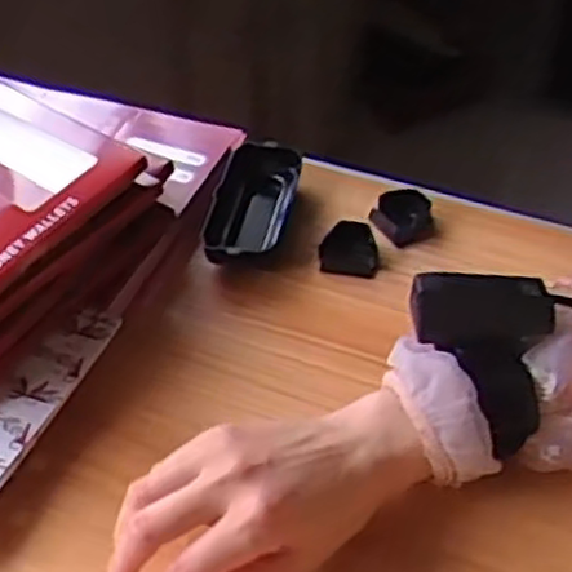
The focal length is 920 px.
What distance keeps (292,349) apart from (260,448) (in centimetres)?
14.5

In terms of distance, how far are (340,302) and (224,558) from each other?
0.765ft

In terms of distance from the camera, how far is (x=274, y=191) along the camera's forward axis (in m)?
0.704

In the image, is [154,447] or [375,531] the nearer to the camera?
[375,531]

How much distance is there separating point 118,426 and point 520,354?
9.25 inches

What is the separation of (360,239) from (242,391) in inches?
5.38

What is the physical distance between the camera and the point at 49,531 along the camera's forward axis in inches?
19.65

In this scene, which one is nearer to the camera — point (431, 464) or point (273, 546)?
point (273, 546)

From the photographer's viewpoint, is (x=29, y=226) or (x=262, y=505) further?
(x=29, y=226)

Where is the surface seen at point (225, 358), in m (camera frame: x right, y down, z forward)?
(-0.038, 0.045, 0.575)

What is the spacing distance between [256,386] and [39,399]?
13.0 centimetres

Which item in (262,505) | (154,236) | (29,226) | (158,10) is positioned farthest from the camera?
(158,10)

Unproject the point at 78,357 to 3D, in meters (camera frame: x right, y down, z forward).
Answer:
(-0.126, 0.043, 0.552)

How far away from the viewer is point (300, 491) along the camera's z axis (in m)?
0.429

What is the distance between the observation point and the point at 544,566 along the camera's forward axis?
46.9 centimetres

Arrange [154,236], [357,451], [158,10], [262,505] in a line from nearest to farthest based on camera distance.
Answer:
[262,505] < [357,451] < [154,236] < [158,10]

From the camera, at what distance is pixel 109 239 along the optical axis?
58.6cm

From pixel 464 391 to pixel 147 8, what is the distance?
1.233 metres

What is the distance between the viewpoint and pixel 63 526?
50.0 cm

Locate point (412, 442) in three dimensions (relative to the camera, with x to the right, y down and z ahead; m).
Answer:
(0.064, 0.079, 0.463)

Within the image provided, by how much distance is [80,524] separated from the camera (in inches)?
19.68

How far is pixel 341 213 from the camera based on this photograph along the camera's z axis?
0.660 m

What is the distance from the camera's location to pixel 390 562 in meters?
0.474
